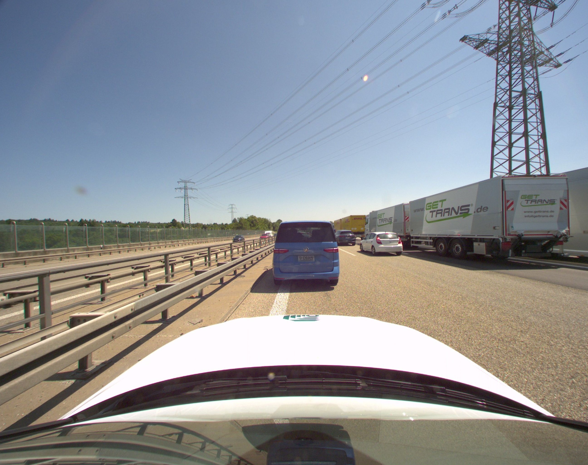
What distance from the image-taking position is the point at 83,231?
2443 cm

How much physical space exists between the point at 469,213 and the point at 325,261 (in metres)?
9.08

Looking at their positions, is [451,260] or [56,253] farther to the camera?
[56,253]

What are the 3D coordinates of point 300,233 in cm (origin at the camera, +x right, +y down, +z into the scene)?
(7, 5, 635)

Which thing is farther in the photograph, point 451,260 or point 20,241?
point 20,241

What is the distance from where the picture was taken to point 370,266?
9.41 metres

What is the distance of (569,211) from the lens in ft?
28.3

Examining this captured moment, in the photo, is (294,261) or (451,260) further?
(451,260)

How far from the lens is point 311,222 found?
5829mm

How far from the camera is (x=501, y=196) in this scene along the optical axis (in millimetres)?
8833

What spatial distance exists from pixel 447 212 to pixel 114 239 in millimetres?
35586

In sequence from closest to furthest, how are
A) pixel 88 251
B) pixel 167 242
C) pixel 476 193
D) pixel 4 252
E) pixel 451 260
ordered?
pixel 476 193, pixel 451 260, pixel 4 252, pixel 88 251, pixel 167 242

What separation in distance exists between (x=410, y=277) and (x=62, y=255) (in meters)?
29.2

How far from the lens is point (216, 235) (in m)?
62.5

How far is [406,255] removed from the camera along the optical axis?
43.7 ft

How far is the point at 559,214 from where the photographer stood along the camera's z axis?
8612 millimetres

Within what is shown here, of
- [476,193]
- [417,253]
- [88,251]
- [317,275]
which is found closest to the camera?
[317,275]

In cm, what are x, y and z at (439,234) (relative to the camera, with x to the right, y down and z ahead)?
(822, 19, 1278)

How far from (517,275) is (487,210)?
346cm

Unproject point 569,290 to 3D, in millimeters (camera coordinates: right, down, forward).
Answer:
(6556, 1416, 5312)

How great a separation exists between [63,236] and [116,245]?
6178 millimetres

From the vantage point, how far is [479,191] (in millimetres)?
9905

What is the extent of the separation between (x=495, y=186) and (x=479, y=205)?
1.01m
